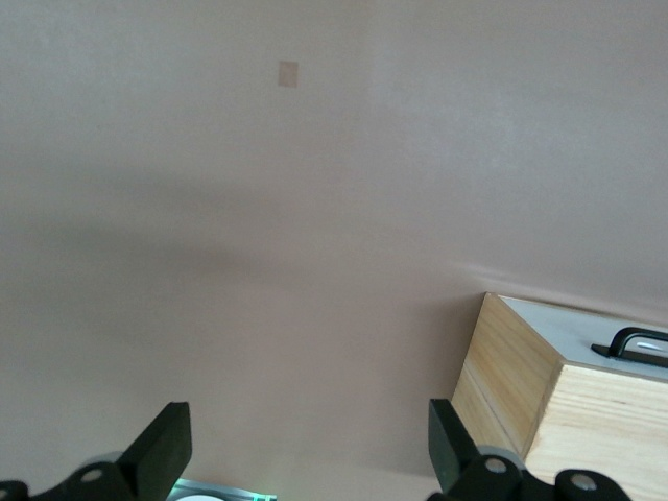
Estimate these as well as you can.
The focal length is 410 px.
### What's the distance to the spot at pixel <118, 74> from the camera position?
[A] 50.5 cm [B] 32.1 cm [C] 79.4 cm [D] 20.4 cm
[A]

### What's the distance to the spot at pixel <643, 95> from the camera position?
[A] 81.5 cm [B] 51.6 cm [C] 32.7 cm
[B]

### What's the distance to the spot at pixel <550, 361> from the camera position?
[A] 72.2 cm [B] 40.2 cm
[B]

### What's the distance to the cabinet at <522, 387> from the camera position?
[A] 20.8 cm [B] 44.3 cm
[B]

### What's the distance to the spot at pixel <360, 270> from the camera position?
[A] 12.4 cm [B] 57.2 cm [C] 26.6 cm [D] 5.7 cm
[B]

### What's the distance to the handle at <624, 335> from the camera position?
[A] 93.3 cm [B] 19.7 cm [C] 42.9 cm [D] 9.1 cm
[C]

